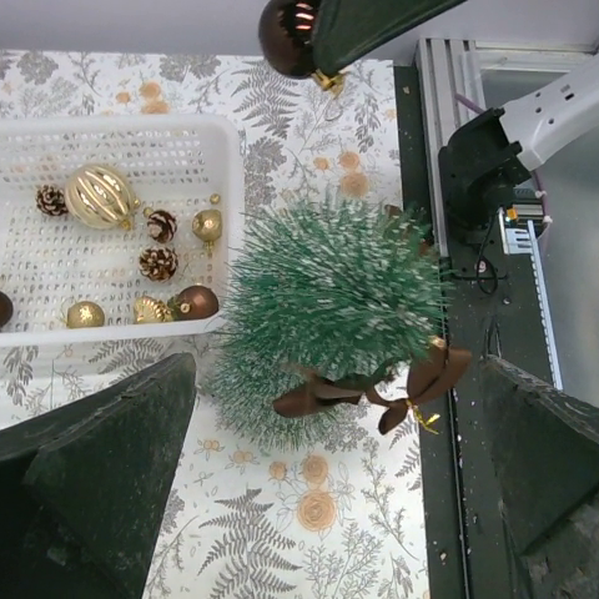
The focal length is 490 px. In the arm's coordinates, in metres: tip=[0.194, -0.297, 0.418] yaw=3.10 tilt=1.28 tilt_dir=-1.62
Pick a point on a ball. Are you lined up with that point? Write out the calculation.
Ball: at (290, 30)
Spot straight below the gripper: (323, 476)
Error right in the picture ≈ -0.021 m
Error up in the picture ≈ 0.149 m
Picture right, in the arm's axes = (cos(yaw), sin(yaw)) = (cos(3.10), sin(3.10)) = (-0.999, 0.042)
Picture up, in the arm's axes = (-sin(yaw), cos(yaw)) = (-0.042, -0.999)
Move = error right × picture right + error up × picture up = -0.021 × (-0.999, 0.042) + 0.149 × (-0.042, -0.999) = (0.015, -0.150) m
Target = tip + move = (0.194, -0.297) + (0.015, -0.150) = (0.209, -0.447) m
Length of the move = √(0.015² + (-0.150)²) = 0.151 m
Lined up (within 0.02 m)? 0.151 ≥ 0.02, so no
